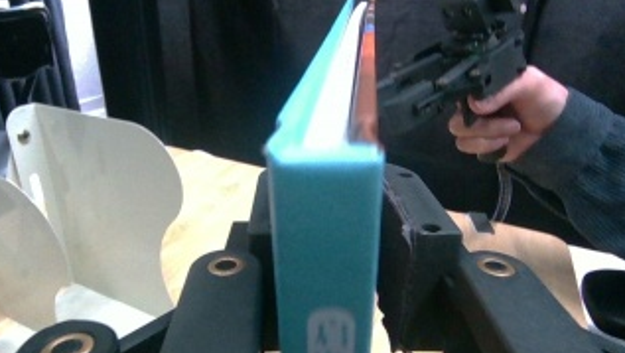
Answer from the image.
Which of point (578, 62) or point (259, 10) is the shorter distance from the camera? Going with point (578, 62).
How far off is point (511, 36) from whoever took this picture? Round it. Estimated at 33 cm.
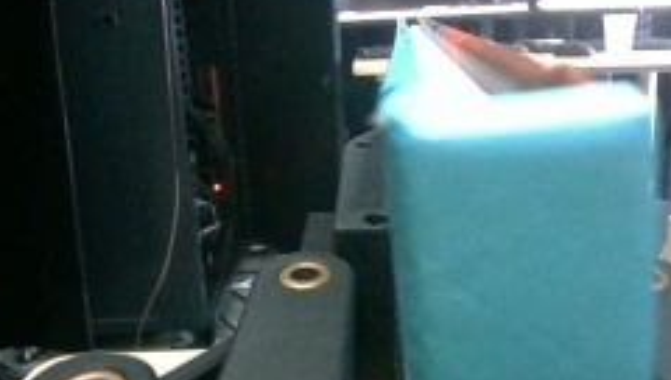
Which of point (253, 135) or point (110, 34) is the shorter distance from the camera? Going with point (110, 34).
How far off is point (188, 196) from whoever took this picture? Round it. Estimated at 145 cm.
